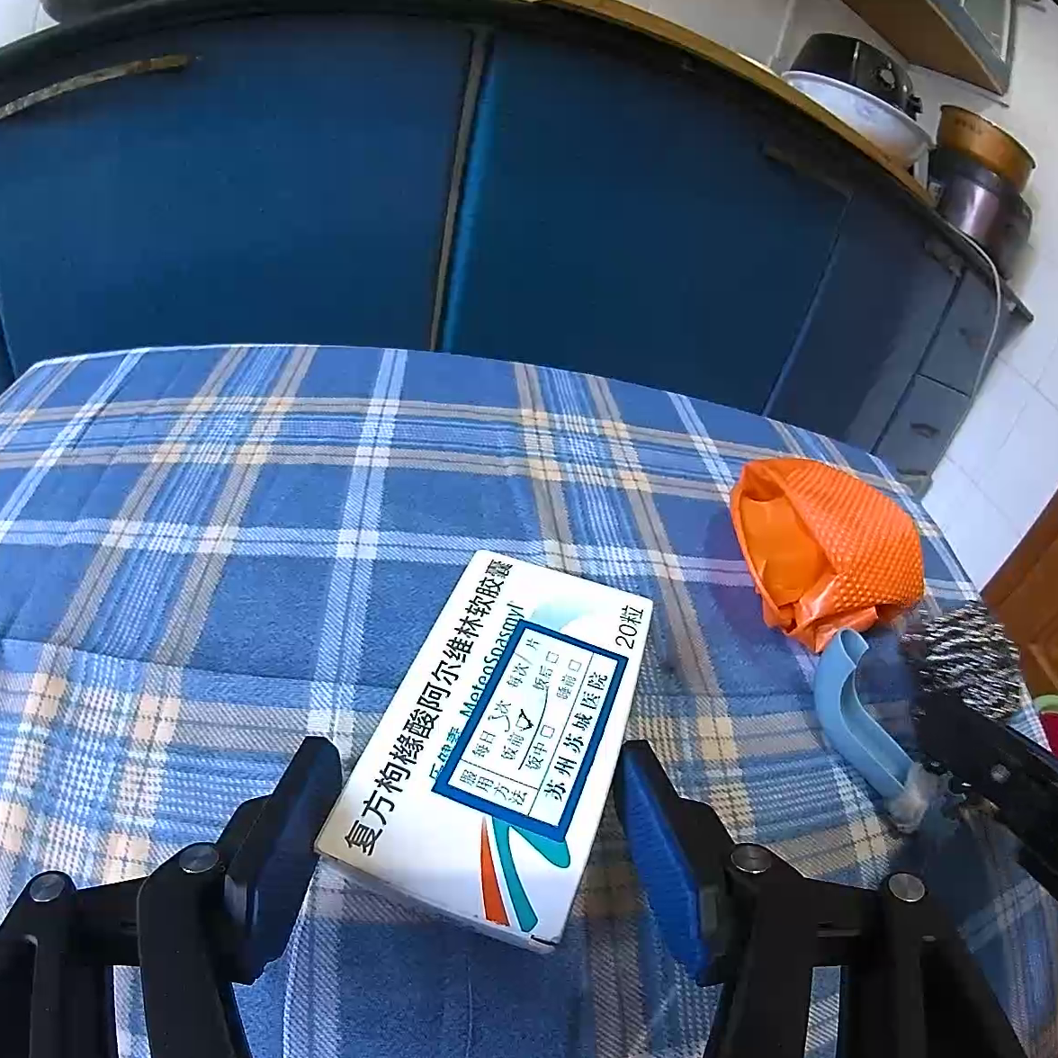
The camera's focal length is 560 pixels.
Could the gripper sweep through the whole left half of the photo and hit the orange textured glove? No
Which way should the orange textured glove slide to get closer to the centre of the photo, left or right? Left
